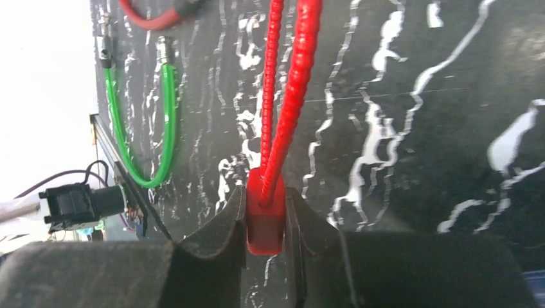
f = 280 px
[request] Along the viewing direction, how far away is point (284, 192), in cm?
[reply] Around 13.4 centimetres
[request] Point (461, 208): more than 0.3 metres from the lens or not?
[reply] No
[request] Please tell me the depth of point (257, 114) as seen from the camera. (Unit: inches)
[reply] Around 9.1 inches
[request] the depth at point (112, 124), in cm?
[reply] Around 61.5 centimetres
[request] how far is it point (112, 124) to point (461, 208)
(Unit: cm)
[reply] Around 66.6 centimetres
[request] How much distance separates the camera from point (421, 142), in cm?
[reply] Around 13.8 centimetres
